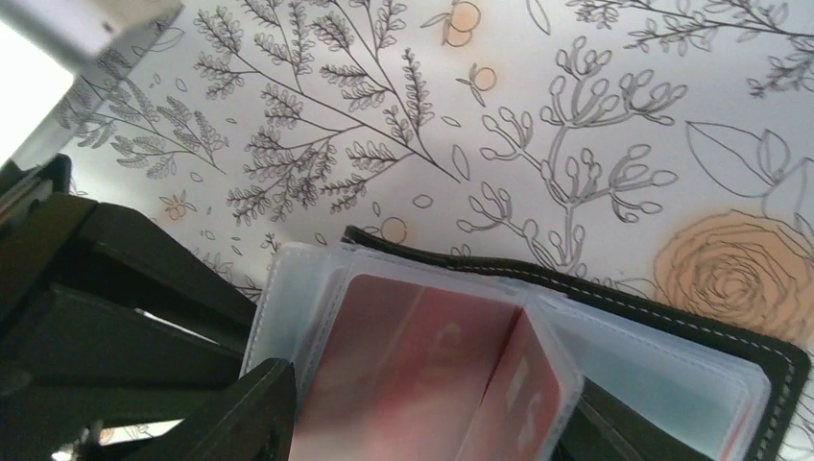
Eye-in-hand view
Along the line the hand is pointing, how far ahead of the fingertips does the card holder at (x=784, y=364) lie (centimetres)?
1.1 centimeters
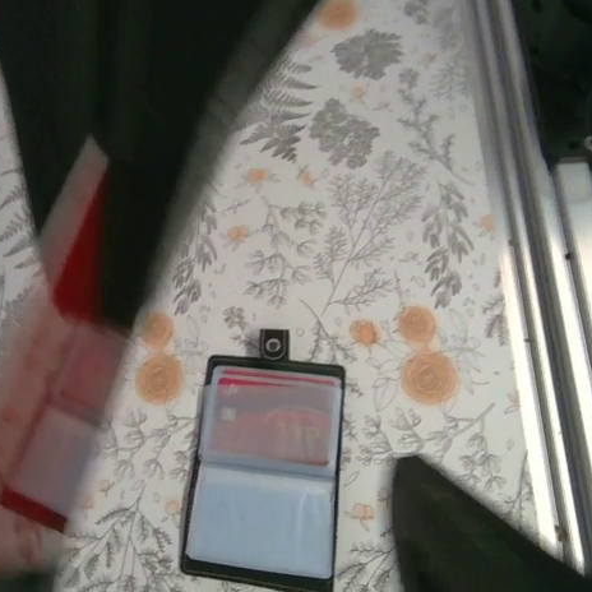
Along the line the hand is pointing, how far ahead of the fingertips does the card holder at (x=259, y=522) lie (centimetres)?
20.1 centimeters
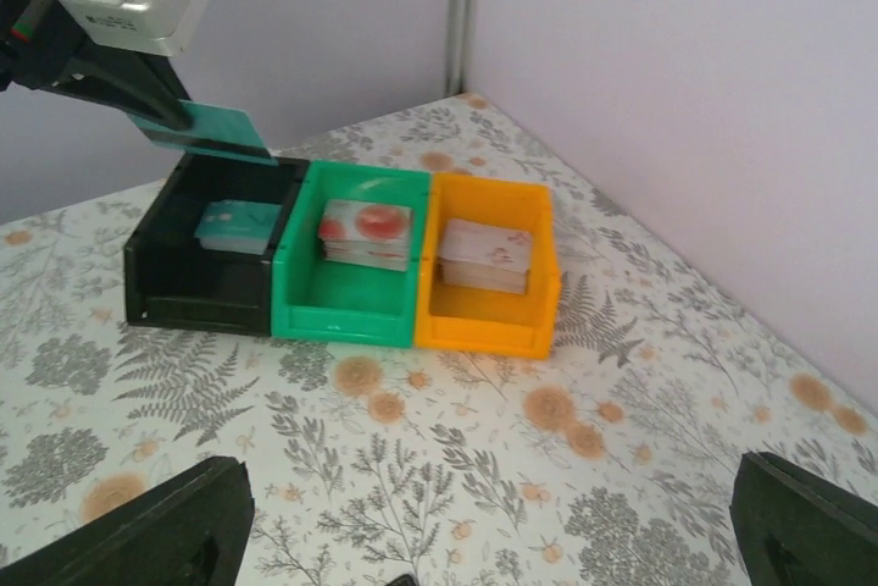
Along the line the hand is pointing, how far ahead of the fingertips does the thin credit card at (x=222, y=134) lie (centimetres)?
24.8 centimeters
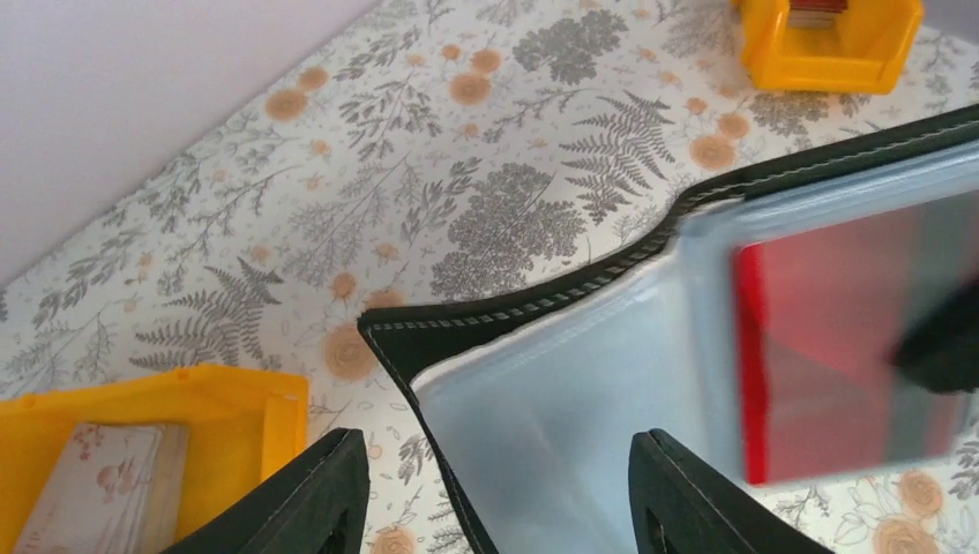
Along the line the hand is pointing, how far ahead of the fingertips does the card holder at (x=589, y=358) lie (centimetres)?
1.4 centimeters
